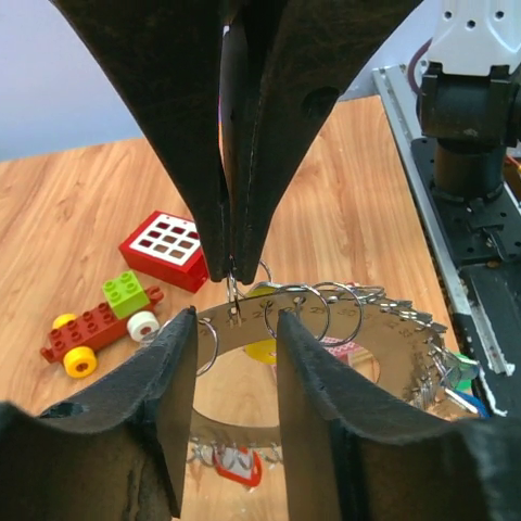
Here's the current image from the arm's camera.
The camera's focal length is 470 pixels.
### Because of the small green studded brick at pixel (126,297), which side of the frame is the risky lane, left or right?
left

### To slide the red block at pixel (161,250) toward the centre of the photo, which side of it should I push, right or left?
left

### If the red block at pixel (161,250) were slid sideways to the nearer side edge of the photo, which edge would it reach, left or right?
left

